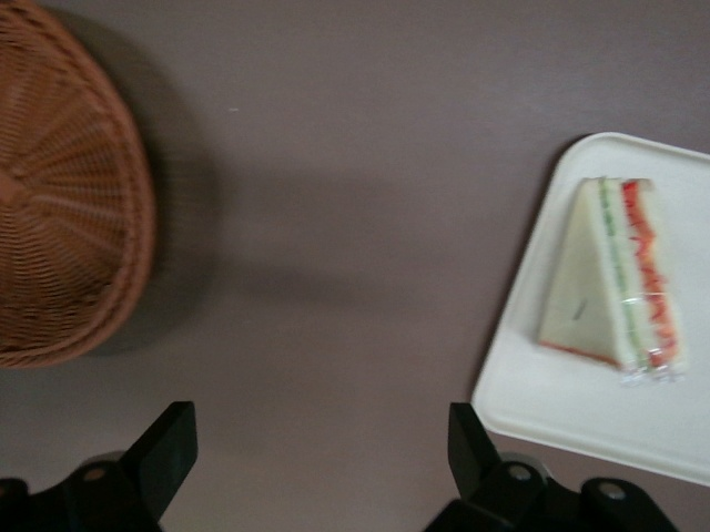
Is the wrapped triangular white-bread sandwich at (612, 278) left or right of the gripper, and by how much?
=> right 17.0 cm
what's the forward distance to the wrapped triangular white-bread sandwich at (612, 278) from the fingertips along the gripper's pointing direction
=> about 10.6 cm
